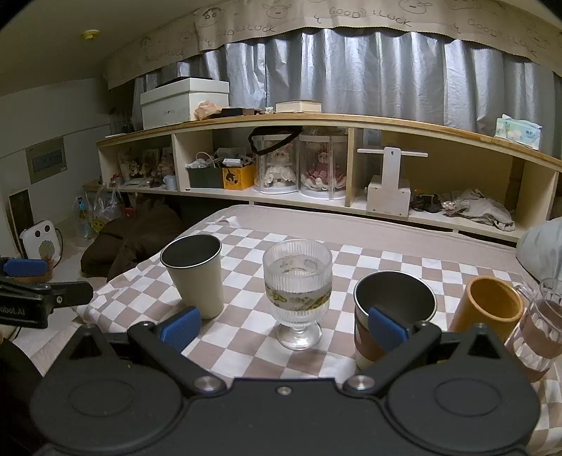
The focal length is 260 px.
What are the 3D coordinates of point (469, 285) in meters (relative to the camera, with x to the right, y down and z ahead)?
(0.182, 0.042, 0.214)

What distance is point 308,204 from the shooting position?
0.849 m

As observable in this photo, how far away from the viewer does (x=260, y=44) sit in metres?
0.949

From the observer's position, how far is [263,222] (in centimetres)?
76.8

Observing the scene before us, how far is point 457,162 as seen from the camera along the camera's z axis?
2.619 feet

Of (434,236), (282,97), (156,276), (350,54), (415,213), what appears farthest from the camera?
(282,97)

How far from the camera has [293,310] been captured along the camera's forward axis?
26.4 cm

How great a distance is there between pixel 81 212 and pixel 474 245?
6.011 feet

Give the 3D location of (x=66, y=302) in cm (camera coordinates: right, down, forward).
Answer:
(-16.6, 4.5, 14.1)

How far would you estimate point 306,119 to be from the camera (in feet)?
2.372

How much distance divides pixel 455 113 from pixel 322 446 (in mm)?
1113

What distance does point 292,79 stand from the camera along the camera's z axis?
3.222 feet

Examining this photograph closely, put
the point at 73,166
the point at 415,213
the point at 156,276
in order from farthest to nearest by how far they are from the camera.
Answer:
the point at 73,166 > the point at 415,213 > the point at 156,276

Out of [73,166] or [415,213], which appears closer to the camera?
[415,213]

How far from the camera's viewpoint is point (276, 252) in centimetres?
29.3

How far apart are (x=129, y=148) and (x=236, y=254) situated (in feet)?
4.374

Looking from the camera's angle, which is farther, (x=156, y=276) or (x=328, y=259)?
(x=156, y=276)

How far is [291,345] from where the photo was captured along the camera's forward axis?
313mm

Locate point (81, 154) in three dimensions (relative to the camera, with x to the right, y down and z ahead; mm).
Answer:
(-1835, -788, 1700)

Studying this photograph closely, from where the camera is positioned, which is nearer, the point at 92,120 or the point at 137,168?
the point at 137,168

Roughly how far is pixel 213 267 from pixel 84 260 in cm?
96.6

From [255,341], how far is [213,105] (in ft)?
2.835

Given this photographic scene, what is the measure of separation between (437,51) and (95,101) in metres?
2.566
